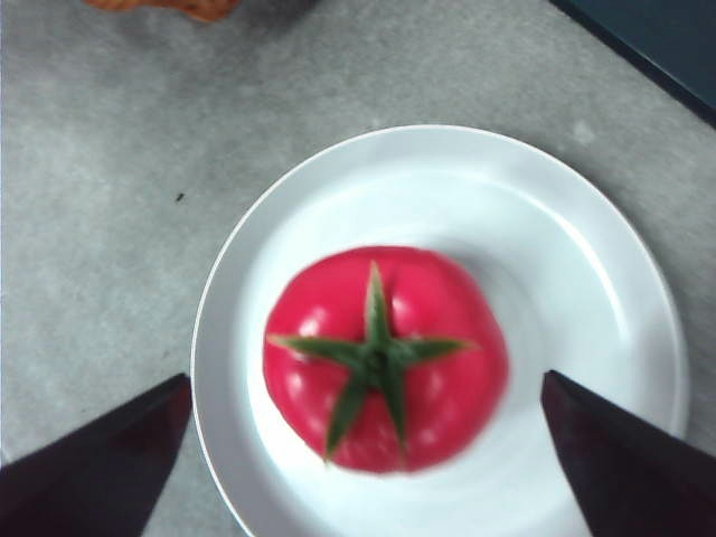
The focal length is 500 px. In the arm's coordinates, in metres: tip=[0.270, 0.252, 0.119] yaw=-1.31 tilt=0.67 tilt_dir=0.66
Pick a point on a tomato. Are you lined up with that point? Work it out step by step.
Tomato: pixel (386, 355)
Spot straight below the gripper: (391, 388)
Offset right in the picture ≈ -0.002 m
Offset up in the picture ≈ 0.010 m
Picture right, in the arm's axes = (cos(yaw), sin(yaw)) = (cos(-1.31), sin(-1.31)) = (0.258, -0.966)
Picture up, in the arm's axes = (-sin(yaw), cos(yaw)) = (0.966, 0.258)
Move = offset right × picture right + offset up × picture up = -0.002 × (0.258, -0.966) + 0.010 × (0.966, 0.258) = (0.009, 0.005) m
Target = tip + move = (0.270, 0.252) + (0.009, 0.005) = (0.279, 0.257) m
Distance to move = √(0.009² + 0.005²) = 0.010 m
Lined up (within 0.02 m)? 0.010 < 0.02, so yes
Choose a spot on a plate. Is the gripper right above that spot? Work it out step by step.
Plate: pixel (575, 290)
Spot straight below the gripper: (391, 388)
Offset right in the picture ≈ 0.058 m
Offset up in the picture ≈ 0.038 m
Picture right, in the arm's axes = (cos(yaw), sin(yaw)) = (cos(-1.31), sin(-1.31)) = (0.258, -0.966)
Picture up, in the arm's axes = (-sin(yaw), cos(yaw)) = (0.966, 0.258)
Move = offset right × picture right + offset up × picture up = 0.058 × (0.258, -0.966) + 0.038 × (0.966, 0.258) = (0.052, -0.046) m
Target = tip + move = (0.270, 0.252) + (0.052, -0.046) = (0.322, 0.206) m
Distance to move = √(0.052² + (-0.046)²) = 0.069 m
Lined up (within 0.02 m)? 0.069 ≥ 0.02, so no
